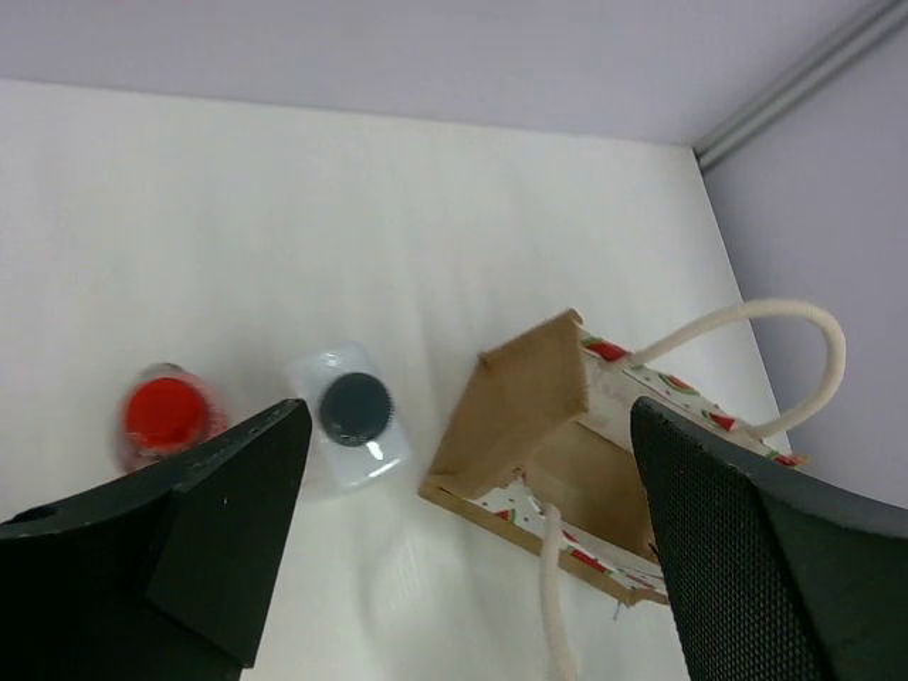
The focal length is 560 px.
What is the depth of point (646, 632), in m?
0.49
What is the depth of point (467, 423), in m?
0.46
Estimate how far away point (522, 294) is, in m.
0.55
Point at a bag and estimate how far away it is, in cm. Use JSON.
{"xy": [546, 426], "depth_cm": 36.7}
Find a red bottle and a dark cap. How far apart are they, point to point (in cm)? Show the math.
Red bottle: at (168, 413), depth ≈ 22.0 cm
Dark cap: at (355, 413), depth ≈ 27.0 cm
Offset across the image ≈ 6.6 cm
Depth offset = 27.0 - 22.0 = 5.0 cm
Distance = sqrt(offset across the image^2 + depth offset^2) = sqrt(6.6^2 + 5.0^2) = 8.3 cm
